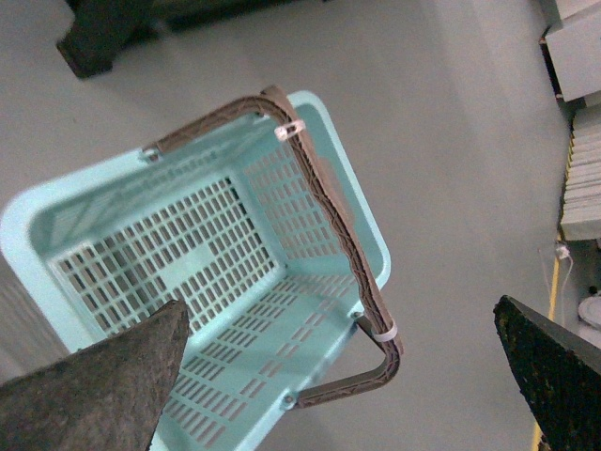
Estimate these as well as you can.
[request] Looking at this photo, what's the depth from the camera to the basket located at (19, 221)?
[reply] 25.0 centimeters
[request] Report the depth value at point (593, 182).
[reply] 242.0 centimeters
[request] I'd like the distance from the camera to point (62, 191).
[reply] 27.1 centimeters
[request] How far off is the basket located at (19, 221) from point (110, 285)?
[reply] 22.8 centimeters
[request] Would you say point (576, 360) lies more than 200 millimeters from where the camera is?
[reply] no
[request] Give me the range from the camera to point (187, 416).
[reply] 39.3 centimeters
